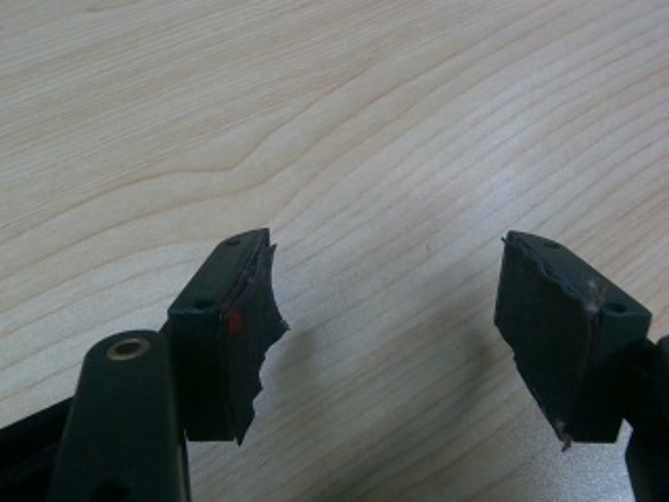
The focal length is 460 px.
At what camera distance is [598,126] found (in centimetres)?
14.1

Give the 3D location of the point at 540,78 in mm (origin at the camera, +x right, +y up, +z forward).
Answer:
(70, 59, 152)

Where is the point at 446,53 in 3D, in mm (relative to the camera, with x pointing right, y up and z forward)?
(40, 71, 161)

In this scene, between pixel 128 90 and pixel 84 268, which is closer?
pixel 84 268

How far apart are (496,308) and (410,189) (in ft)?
0.14

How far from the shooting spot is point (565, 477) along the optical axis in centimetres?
9.9

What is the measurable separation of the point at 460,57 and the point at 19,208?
15.6cm

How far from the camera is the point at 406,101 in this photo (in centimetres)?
15.2

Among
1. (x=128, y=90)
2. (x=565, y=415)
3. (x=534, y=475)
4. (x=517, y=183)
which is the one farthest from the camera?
(x=128, y=90)

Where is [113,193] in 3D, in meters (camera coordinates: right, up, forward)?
(-0.070, 0.018, 0.146)

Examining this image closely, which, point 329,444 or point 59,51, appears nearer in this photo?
point 329,444

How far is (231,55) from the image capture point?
0.559 feet

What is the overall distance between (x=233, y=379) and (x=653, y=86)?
0.524ft

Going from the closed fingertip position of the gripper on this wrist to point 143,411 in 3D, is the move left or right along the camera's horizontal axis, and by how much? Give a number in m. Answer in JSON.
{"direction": "left", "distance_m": 0.036}

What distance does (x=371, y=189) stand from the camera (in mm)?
138

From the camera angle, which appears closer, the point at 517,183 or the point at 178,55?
the point at 517,183

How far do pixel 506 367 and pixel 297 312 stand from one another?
55 mm

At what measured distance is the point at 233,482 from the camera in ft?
0.34

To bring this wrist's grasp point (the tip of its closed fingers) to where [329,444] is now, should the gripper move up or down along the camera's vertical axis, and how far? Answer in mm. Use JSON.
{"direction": "down", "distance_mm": 43}

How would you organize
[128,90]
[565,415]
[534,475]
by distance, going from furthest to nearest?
[128,90] > [534,475] > [565,415]

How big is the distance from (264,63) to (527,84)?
0.305ft

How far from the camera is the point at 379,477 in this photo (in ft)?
0.34

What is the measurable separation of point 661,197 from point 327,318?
10.2cm

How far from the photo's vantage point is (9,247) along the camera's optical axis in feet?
0.46

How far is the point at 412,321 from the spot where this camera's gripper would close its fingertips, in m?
0.02

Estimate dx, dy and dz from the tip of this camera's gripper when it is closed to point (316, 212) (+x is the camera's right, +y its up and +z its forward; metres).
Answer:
(-0.018, 0.014, 0.024)

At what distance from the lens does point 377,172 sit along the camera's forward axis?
0.460ft
